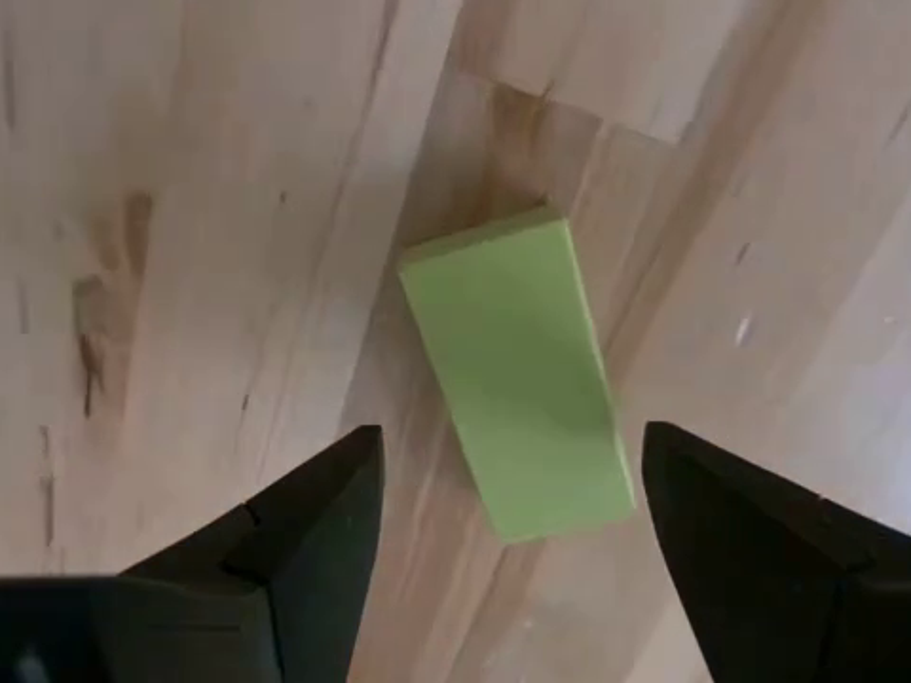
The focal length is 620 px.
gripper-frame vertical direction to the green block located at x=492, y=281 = up
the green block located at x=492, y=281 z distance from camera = 10 centimeters
